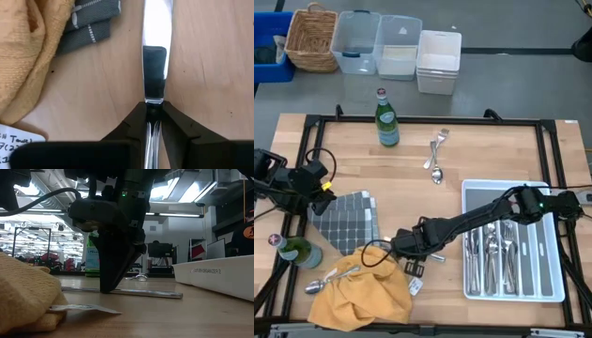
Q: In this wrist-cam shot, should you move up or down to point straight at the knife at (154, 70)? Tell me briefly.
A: Up, in the image.
